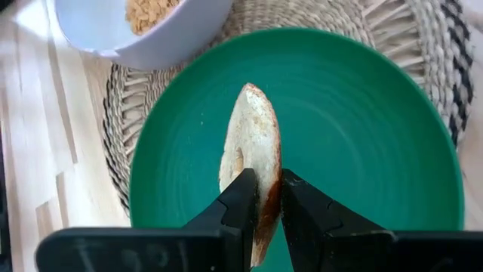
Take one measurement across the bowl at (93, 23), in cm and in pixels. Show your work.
True size ≈ 13.7 cm
Edge pixels: (64, 35), (215, 35)
Size in the image = 215 - 64 = 151 px
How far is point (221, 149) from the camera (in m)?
0.238
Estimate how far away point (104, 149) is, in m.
0.300
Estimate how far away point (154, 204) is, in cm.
22.5
